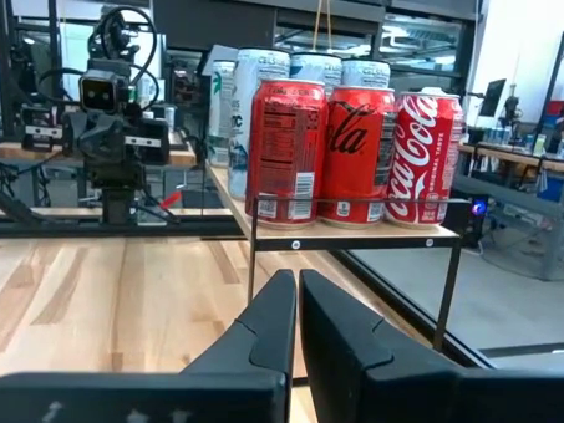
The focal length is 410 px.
Let me know the length of the red cola can at (430, 130).
A) 8.1 cm
B) 12.9 cm
B

Give your best guess for how wide the red cola can at (430, 130) is.
A) 5.7 cm
B) 8.9 cm
A

Can you tell how far the white can at (365, 74) is from the camera?
A) 68.8 cm
B) 43.4 cm
C) 27.4 cm
B

Let me check the distance from the red cola can at (430, 130) to the white can at (365, 74).
A) 20.1 cm
B) 11.0 cm
B

The red cola can at (430, 130) — depth?
A) 20.7 cm
B) 36.6 cm
B

